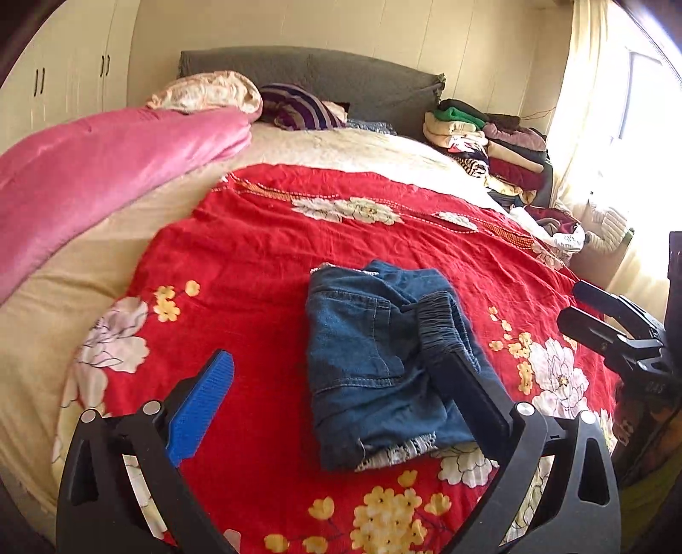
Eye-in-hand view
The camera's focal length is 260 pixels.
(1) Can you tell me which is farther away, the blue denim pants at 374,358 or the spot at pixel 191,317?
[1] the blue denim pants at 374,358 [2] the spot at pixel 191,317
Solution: 2
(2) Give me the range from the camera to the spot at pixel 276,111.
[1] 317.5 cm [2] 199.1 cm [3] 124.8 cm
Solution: 3
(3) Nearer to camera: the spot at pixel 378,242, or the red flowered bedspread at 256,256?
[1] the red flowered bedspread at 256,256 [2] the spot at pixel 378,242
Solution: 1
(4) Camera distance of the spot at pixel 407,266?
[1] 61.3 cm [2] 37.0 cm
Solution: 2
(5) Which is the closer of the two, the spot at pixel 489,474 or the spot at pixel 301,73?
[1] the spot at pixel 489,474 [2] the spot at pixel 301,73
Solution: 1
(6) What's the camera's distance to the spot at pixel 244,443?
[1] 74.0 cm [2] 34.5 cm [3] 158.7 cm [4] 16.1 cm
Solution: 4
